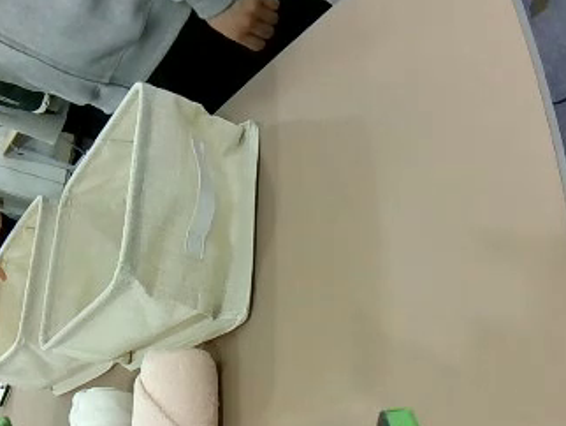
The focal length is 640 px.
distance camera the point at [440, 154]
Maybe 17.0 inches.
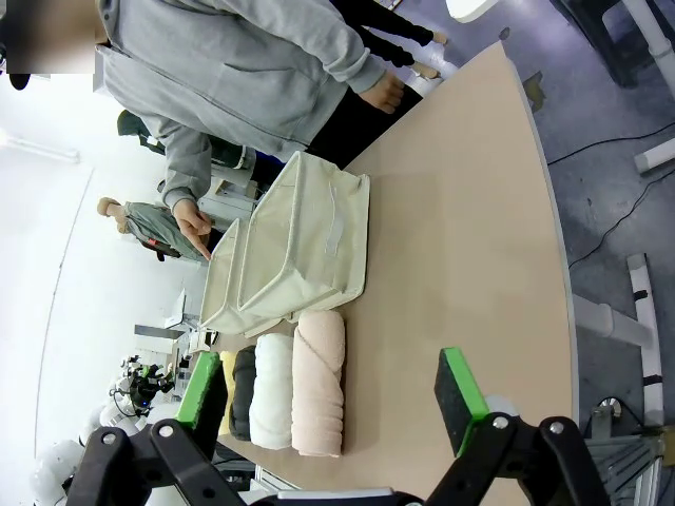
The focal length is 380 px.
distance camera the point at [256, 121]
Maybe 27.2 inches.
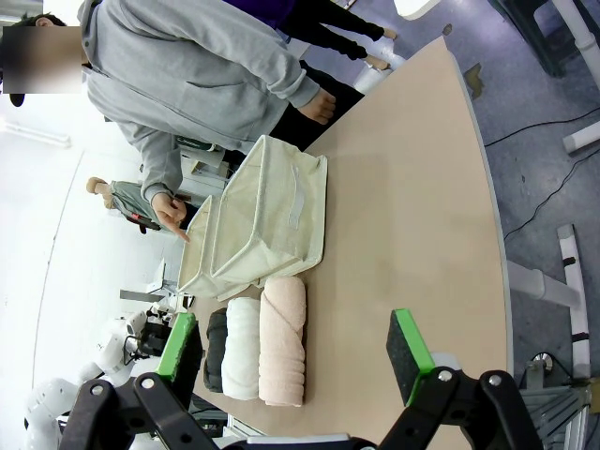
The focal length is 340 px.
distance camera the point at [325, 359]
Maybe 19.5 inches.
